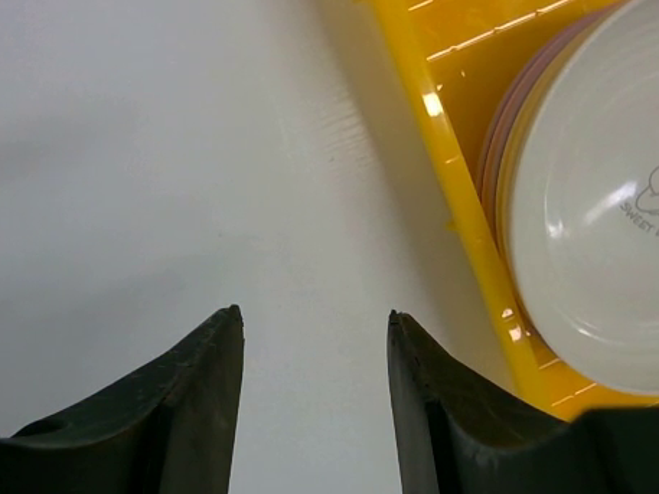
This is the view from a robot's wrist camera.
### i need the depth for the cream plate at column 656, row 182
A. 100.6cm B. 26.6cm C. 195.6cm D. 51.8cm
B. 26.6cm

### Am I right that the point at column 515, row 206 is closer to the camera than the point at column 85, row 274, or not?
A. No B. Yes
B. Yes

### At what distance from the camera does the bin at column 454, row 81 appear?
A. 95.4cm B. 29.9cm C. 53.4cm
B. 29.9cm

### In terms of distance from the camera, does the point at column 519, row 141 exceed the point at column 467, row 283?
A. Yes B. No
B. No

### Camera-to-point at column 281, row 434 range?
A. 32.6cm B. 16.2cm
A. 32.6cm

### Distance of the point at column 193, row 360 from the lens?
A. 5.3cm B. 10.5cm
B. 10.5cm

### What's the depth of the point at column 224, row 66 in this frame?
A. 55.7cm B. 14.6cm C. 28.5cm D. 7.5cm
C. 28.5cm

### The point at column 193, row 360 and the cream plate at column 656, row 182: distance?
A. 54.8cm B. 24.9cm
B. 24.9cm

